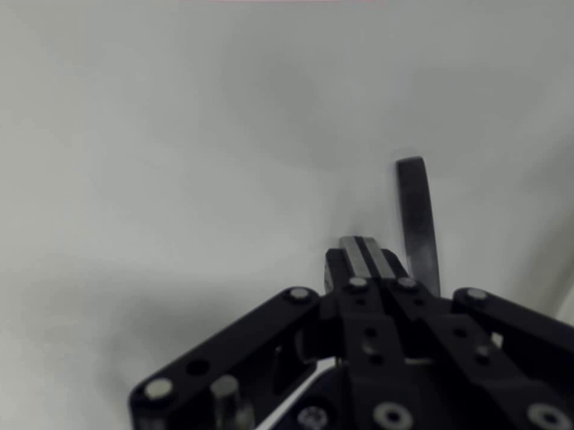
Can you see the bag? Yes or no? no
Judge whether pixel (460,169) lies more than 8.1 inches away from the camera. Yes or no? no
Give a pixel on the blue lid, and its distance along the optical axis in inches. not in the image
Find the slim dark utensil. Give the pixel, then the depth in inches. (416,209), 6 inches
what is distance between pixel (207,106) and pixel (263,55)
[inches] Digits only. 1
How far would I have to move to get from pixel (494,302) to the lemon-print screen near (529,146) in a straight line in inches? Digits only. no lemon-print screen visible
